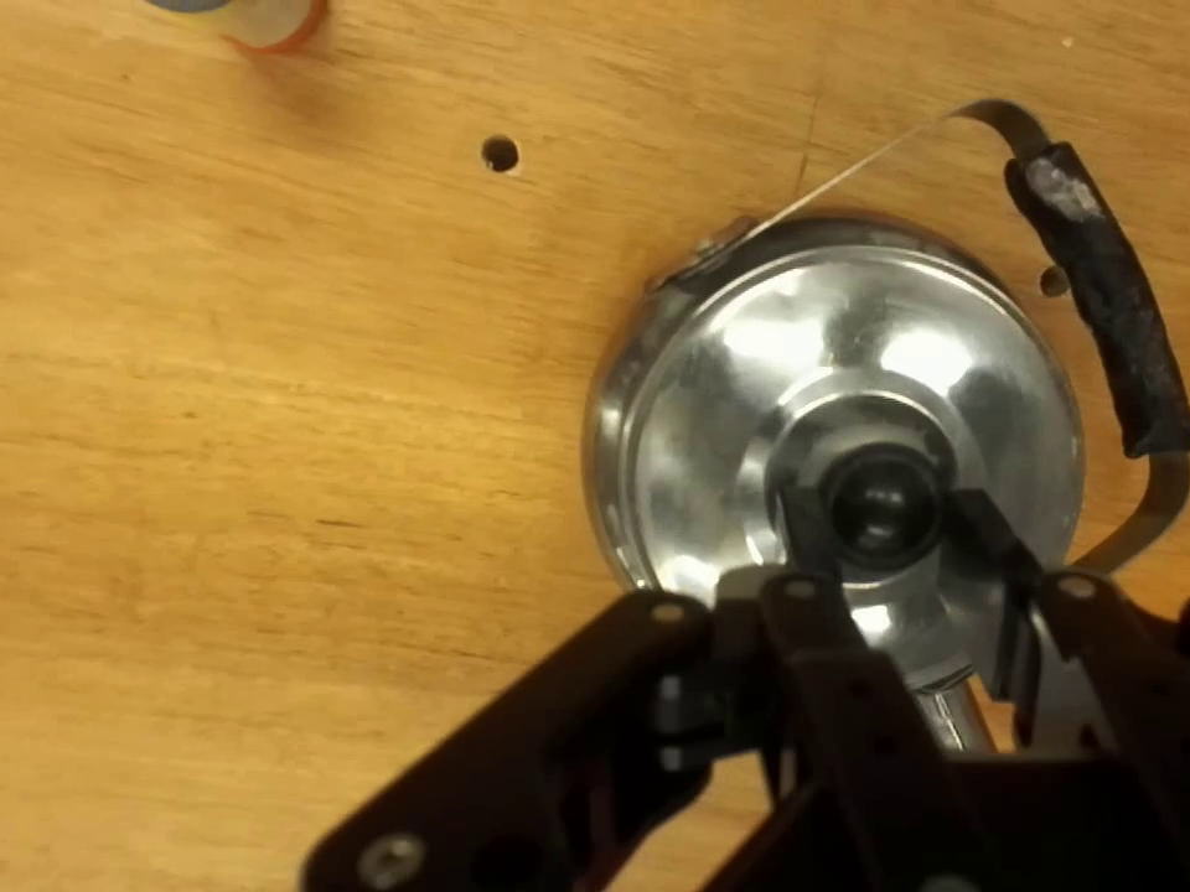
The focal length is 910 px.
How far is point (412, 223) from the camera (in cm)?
23.7
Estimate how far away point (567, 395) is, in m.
0.251
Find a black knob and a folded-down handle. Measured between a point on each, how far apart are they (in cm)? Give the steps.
Black knob: at (880, 481), depth ≈ 17.3 cm
Folded-down handle: at (1056, 196), depth ≈ 19.3 cm
Difference across the image ≈ 7.2 cm
Depth difference = 19.3 - 17.3 = 2.0 cm
Total distance = sqrt(difference across the image^2 + depth difference^2) = sqrt(7.2^2 + 2.0^2) = 7.5 cm
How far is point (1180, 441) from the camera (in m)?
0.209
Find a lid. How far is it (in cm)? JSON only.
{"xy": [848, 345], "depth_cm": 18.6}
